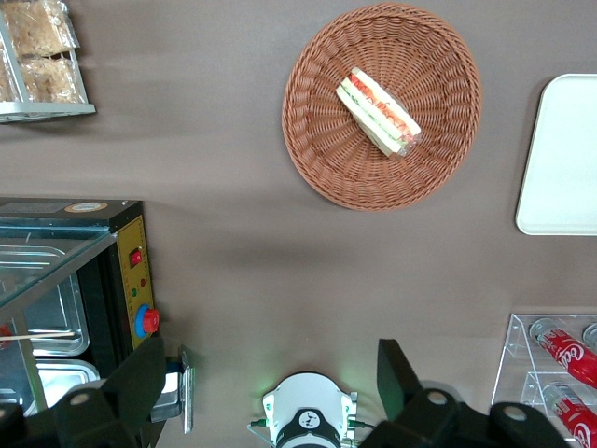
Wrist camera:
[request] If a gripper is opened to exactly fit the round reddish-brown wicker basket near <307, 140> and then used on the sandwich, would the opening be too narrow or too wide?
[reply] too wide
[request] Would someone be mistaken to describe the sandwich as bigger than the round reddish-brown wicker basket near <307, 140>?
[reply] yes
